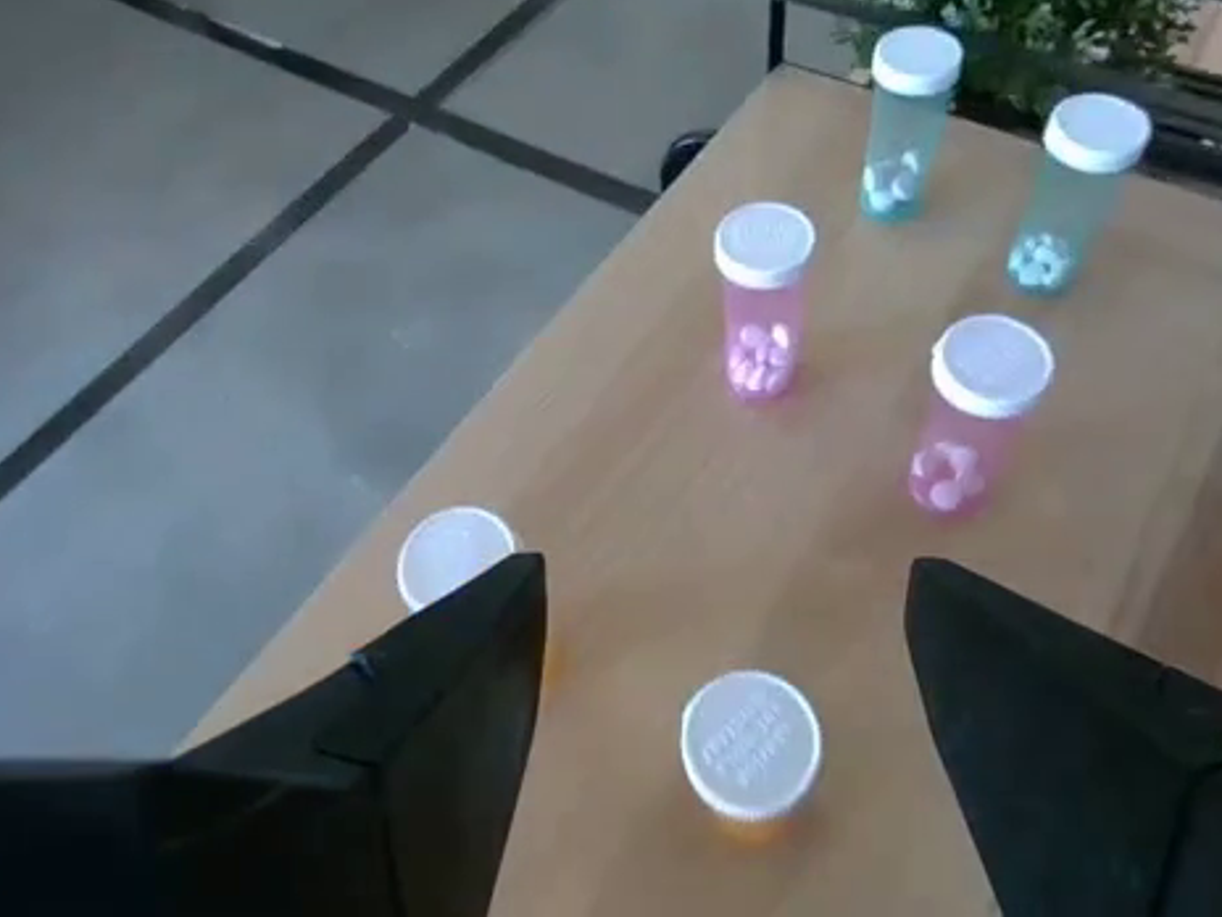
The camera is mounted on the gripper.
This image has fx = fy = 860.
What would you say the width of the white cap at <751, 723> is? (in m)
0.026 m

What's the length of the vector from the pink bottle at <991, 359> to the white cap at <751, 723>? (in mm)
103 mm

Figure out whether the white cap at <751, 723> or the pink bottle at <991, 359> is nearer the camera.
the white cap

